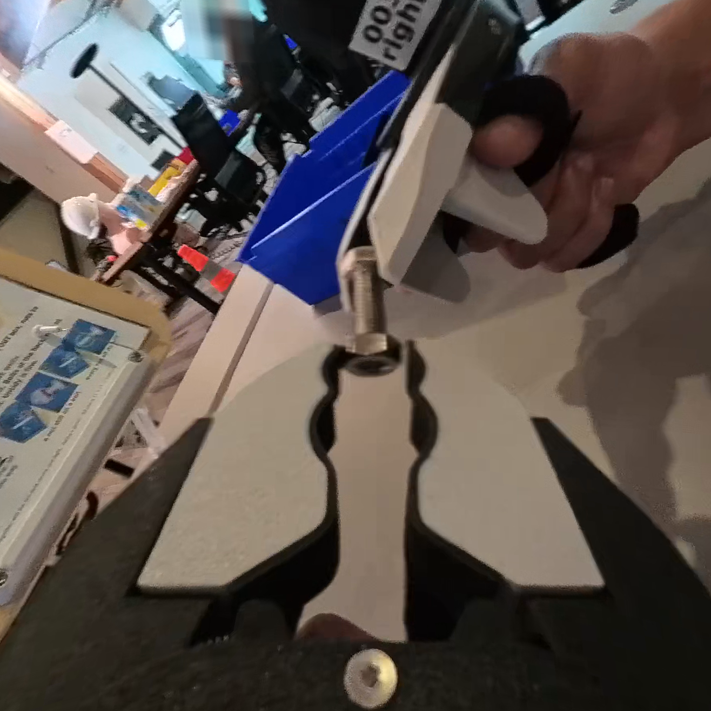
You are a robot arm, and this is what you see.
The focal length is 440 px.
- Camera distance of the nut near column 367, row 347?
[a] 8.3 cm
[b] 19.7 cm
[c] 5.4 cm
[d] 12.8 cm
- d
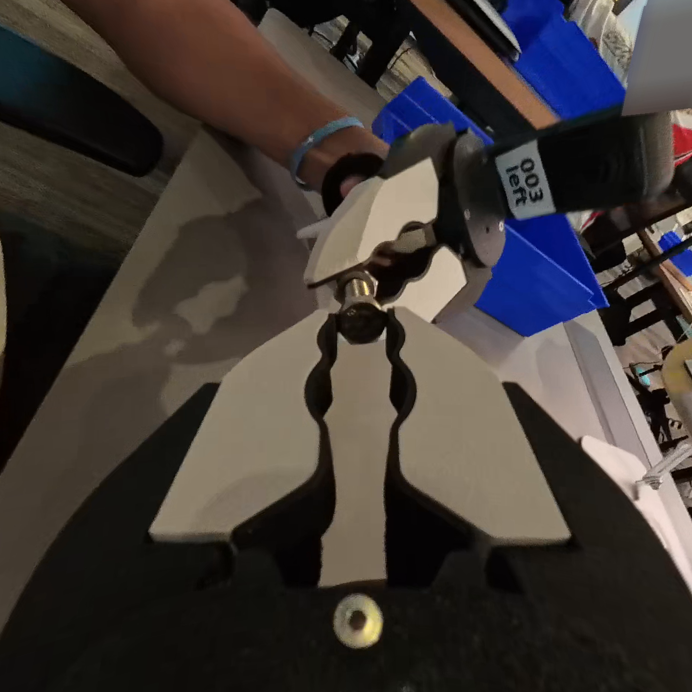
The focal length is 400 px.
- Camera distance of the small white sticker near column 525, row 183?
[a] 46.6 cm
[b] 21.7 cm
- b
